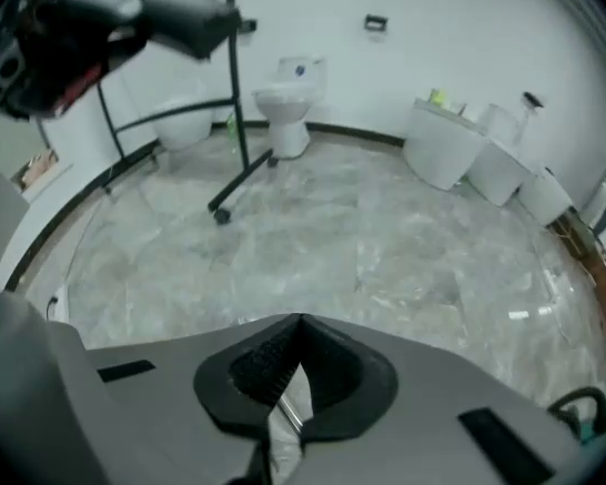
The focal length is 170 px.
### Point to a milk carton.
can't see any milk carton

### Find a toilet. Give the pixel, then the depth in inches.
(289, 102), 28.5 inches

